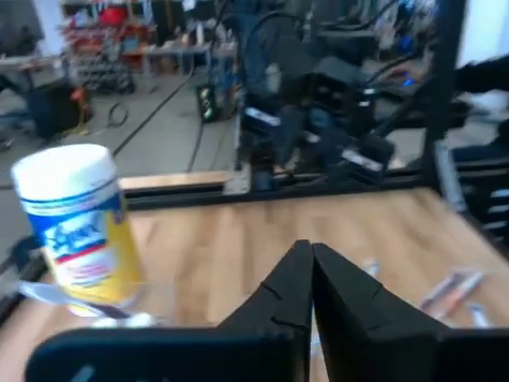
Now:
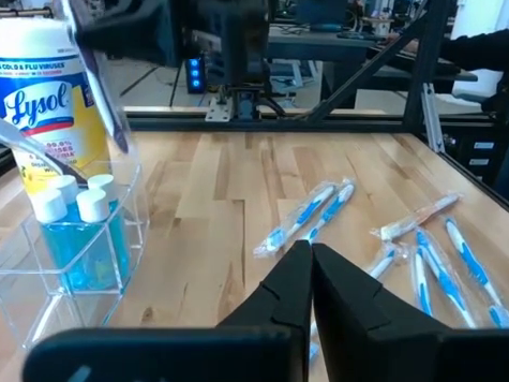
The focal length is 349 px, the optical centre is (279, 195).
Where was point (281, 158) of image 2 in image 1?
[302, 232]
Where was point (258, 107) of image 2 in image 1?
[275, 174]
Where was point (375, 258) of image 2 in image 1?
hidden
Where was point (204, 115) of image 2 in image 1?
[222, 186]
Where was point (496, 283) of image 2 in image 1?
out of view
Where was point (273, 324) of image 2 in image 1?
on the gripper
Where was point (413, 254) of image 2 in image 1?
hidden
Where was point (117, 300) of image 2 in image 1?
out of view
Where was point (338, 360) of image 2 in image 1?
on the gripper
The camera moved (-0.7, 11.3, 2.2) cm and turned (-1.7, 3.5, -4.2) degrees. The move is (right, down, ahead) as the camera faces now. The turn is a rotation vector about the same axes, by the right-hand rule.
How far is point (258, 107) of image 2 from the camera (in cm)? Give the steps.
Match in image 1: (275, 174)
Lens distortion: small
With the camera's turn undone = (275, 174) rotated by (1.7, -3.5, 4.2) degrees = (256, 163)
Parallax in y = 163 − 107 = 56 px
Pixels from centre = 163 − 195 = -32 px
Depth = (focal length × move down − pixels from centre × move ahead) / parallax = (349 × 11.3 − (-32) × 2.2) / 56 = (3943.7 − (-70.4)) / 56 = 4014.1 / 56 = 71.7 cm
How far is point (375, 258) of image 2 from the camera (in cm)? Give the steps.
Match in image 1: hidden, so can't triangulate
Depth ≈ 37.1 cm
